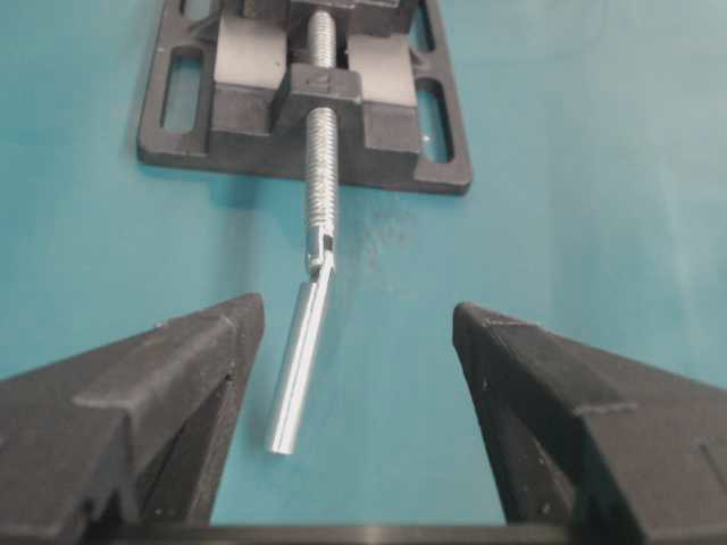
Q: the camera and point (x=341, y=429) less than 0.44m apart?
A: yes
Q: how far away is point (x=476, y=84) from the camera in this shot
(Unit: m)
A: Around 0.428m.
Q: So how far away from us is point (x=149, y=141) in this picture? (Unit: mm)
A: Approximately 335mm.
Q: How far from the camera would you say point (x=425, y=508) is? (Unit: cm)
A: Point (x=425, y=508) sits about 26.9cm away.
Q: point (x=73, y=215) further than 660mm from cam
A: no
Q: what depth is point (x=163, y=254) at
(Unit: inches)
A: 12.3in from the camera.
